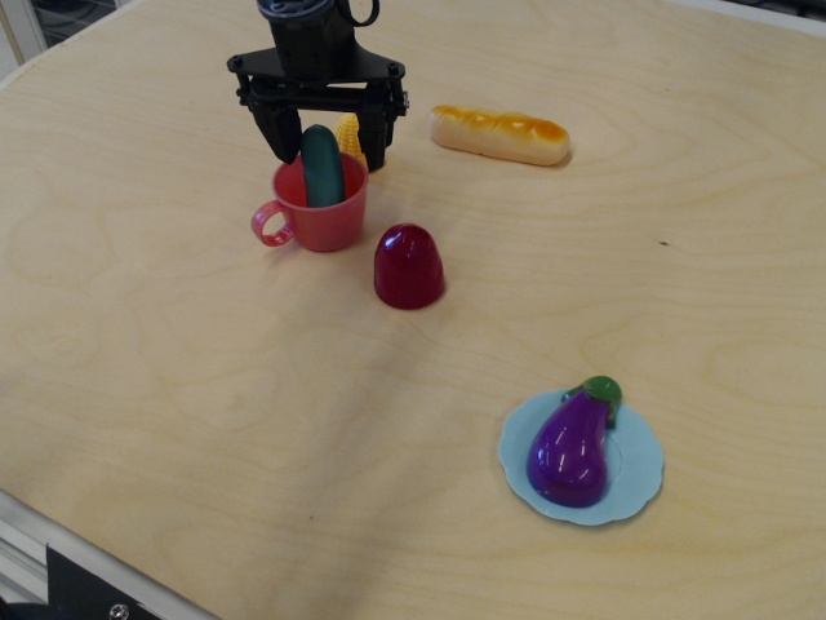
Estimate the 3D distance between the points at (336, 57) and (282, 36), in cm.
3.2
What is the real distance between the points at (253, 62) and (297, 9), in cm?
6.1
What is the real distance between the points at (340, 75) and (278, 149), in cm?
7.3
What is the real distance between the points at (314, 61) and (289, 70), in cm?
1.7
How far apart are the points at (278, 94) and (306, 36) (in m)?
0.06
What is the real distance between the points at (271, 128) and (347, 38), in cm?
6.9
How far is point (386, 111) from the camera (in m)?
0.44
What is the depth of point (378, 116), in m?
0.44
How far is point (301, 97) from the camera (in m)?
0.45
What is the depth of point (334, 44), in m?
0.42
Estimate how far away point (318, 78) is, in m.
0.43
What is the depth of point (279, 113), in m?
0.46
